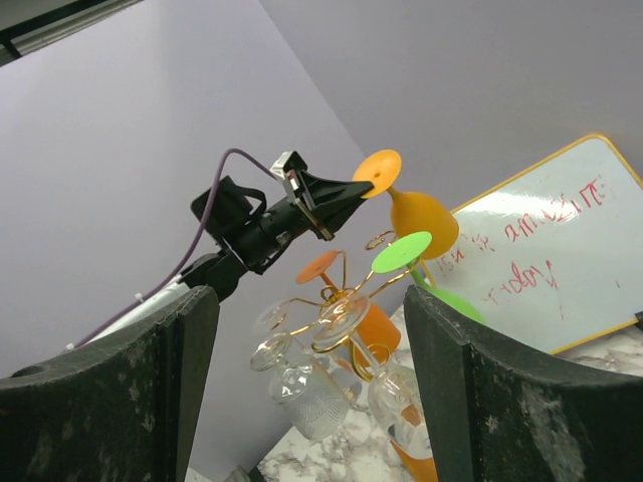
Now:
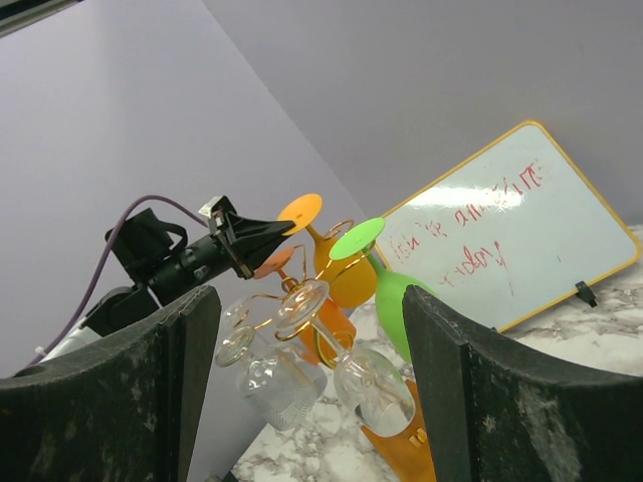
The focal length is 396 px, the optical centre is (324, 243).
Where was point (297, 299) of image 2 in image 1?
[335, 311]
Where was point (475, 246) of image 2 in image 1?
[525, 264]
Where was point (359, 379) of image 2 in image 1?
[393, 396]
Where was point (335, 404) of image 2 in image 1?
[364, 411]
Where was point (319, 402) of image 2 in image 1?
[350, 409]
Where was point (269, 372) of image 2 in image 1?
[303, 380]
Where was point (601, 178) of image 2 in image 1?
out of view
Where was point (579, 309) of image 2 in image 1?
[637, 341]
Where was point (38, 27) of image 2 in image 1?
[105, 25]
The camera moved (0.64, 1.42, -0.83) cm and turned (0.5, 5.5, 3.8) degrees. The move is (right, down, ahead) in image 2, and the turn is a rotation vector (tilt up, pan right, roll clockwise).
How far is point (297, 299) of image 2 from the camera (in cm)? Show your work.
Same point in image 1: (335, 311)
Lens distortion: small
With the camera's turn undone = (335, 311) rotated by (-0.5, -5.5, -3.8) degrees = (302, 315)
Disparity in y = 315 - 299 = 16 px
Pixels from centre = 315 - 243 = 72 px
Depth = (focal length * move down - pixels from centre * move ahead) / disparity = (396 * 1.42 - 72 * (-0.83)) / 16 = (562.32 - (-59.76)) / 16 = 622.08 / 16 = 38.9 cm
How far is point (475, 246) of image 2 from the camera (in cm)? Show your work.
Same point in image 1: (525, 264)
Lens distortion: small
With the camera's turn undone = (525, 264) rotated by (-0.5, -5.5, -3.8) degrees = (480, 255)
Disparity in y = 255 - 246 = 9 px, too small to triangulate
Estimated depth ~ 67.3 cm
